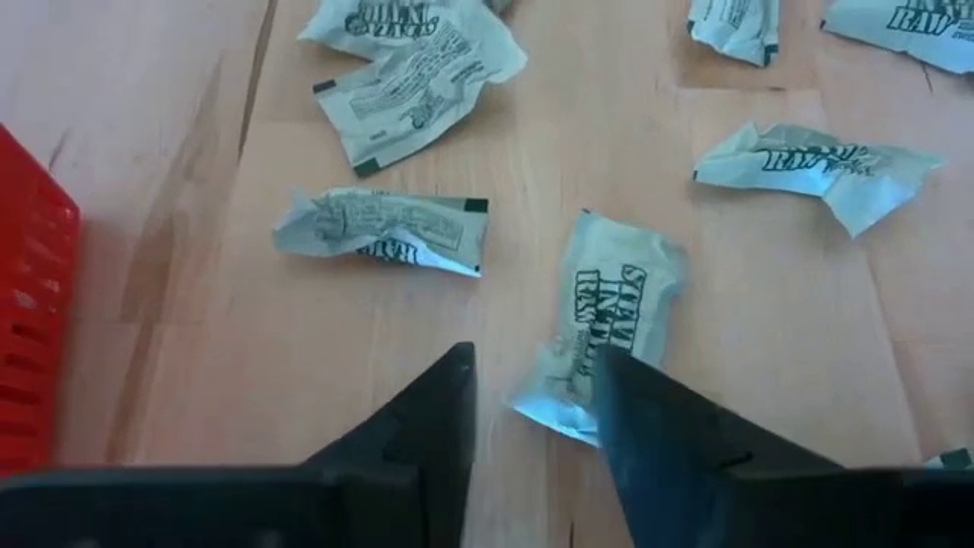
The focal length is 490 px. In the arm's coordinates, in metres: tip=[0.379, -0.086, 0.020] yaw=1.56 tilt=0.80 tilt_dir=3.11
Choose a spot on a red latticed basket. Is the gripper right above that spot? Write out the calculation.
Red latticed basket: pixel (38, 210)
Spot straight below the gripper: (532, 375)
Gap right in the picture ≈ -0.121 m
Gap up in the picture ≈ 0.037 m
Picture right, in the arm's axes = (cos(yaw), sin(yaw)) = (cos(1.56), sin(1.56)) = (0.011, 1.000)
Picture up, in the arm's axes = (-sin(yaw), cos(yaw)) = (-1.000, 0.011)
Move = gap right * picture right + gap up * picture up = -0.121 * (0.011, 1.000) + 0.037 * (-1.000, 0.011) = (-0.038, -0.121) m
Target = tip + move = (0.379, -0.086) + (-0.038, -0.121) = (0.341, -0.207) m
Distance to move = sqrt((-0.038)^2 + (-0.121)^2) = 0.127 m
Lined up (within 0.02 m)? 0.127 >= 0.02, so no
